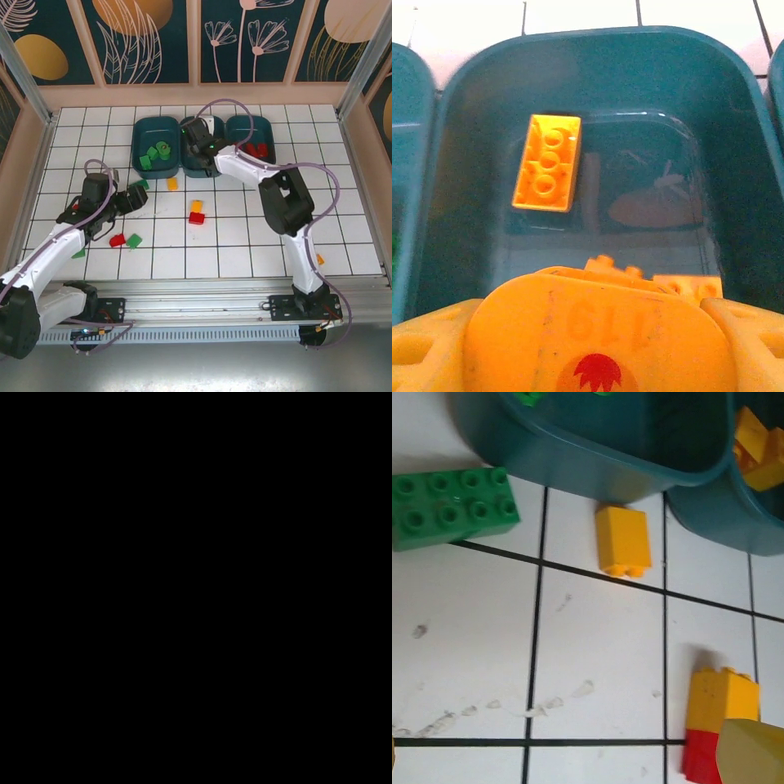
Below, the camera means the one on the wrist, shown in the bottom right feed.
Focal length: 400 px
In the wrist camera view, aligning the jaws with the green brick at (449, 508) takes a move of 4.9cm to the left and 2.5cm up.
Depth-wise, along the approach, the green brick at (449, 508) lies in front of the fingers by 11.6cm.
